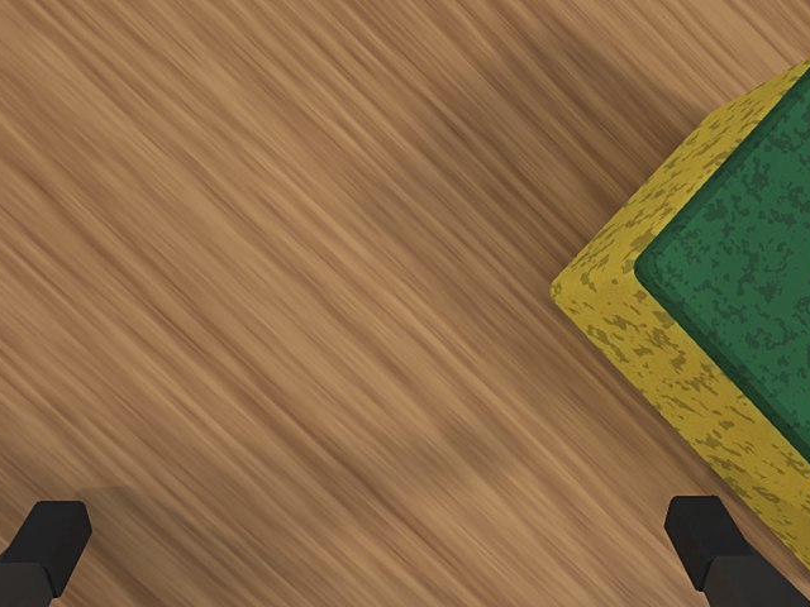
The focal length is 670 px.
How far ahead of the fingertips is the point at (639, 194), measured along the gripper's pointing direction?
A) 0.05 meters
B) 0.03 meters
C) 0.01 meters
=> A)
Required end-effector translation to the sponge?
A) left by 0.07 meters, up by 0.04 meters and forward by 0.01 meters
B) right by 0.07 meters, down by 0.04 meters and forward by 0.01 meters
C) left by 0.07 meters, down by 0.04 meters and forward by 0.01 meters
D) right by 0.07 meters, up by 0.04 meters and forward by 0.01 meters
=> D)
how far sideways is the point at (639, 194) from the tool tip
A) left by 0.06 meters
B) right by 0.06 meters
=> B)
